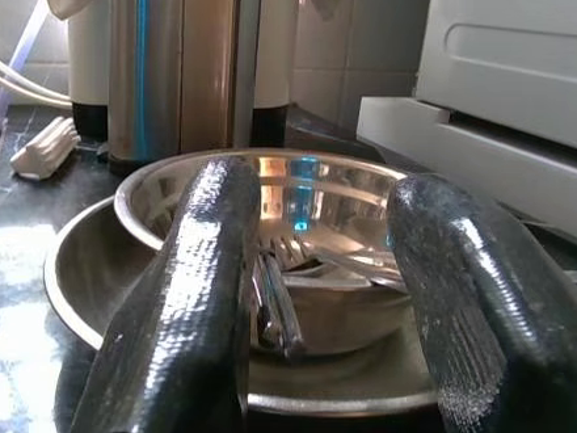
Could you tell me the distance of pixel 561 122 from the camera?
1.324 feet

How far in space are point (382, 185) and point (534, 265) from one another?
185 mm

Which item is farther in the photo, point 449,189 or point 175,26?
point 175,26

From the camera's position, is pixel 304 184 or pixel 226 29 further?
pixel 226 29

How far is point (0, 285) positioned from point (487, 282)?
0.22 meters

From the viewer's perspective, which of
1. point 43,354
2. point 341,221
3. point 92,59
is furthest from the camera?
point 92,59

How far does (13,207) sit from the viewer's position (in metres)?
0.31

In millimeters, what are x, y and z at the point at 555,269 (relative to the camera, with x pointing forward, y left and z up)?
(68, -33, -6)

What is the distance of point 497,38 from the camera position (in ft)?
1.47

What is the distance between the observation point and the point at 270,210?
0.26 meters

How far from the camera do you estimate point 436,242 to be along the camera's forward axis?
3.09 inches

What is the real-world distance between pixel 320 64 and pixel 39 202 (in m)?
0.44

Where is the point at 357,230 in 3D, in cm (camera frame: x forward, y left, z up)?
(24.9, -3.1, -0.6)

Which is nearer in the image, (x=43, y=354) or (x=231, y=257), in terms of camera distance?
(x=231, y=257)

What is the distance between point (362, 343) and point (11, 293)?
0.495 ft

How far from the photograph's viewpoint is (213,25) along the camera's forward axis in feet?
1.14

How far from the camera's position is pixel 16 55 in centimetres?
47.9

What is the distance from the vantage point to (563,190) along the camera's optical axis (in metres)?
0.40

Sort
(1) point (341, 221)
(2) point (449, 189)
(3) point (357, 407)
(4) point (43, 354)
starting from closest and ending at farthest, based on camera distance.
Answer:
1. (2) point (449, 189)
2. (3) point (357, 407)
3. (4) point (43, 354)
4. (1) point (341, 221)

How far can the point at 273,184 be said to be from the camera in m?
0.26

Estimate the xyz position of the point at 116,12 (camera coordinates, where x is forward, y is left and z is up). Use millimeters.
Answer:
(345, 118, 140)

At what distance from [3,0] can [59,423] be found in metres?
0.47

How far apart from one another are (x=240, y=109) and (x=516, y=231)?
12.75 inches
